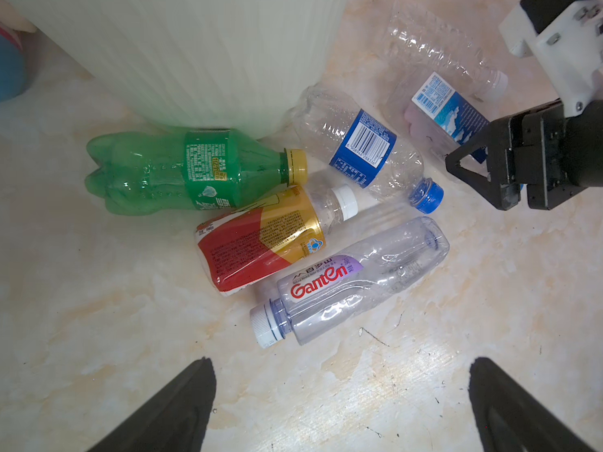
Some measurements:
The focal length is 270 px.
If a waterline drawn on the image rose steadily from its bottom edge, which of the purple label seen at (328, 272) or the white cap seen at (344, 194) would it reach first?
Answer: the purple label
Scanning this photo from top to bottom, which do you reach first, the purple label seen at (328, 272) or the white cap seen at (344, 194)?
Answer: the white cap
